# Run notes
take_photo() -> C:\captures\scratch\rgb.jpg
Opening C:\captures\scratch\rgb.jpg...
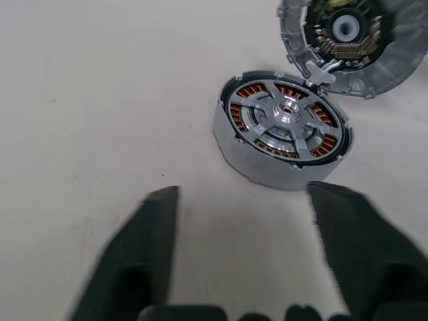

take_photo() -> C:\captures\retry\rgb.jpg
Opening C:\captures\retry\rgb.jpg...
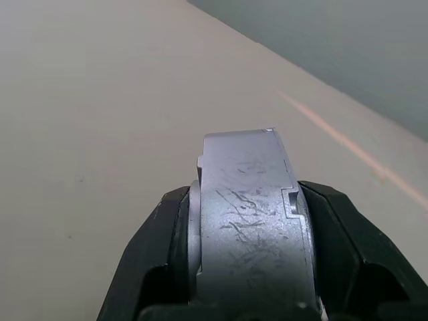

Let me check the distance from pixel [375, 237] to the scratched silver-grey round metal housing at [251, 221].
about 0.031 meters
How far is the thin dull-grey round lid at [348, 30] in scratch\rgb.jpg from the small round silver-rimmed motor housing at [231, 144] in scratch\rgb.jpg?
about 0.103 meters
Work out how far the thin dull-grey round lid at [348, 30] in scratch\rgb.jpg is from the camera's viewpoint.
about 0.162 meters
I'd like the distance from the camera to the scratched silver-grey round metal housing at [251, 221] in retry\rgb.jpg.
about 0.072 meters
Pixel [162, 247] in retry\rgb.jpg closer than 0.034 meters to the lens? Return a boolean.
false
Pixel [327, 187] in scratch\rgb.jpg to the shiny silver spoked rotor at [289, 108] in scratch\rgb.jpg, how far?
about 0.081 meters
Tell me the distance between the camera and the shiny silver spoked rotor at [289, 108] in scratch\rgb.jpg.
about 0.169 meters
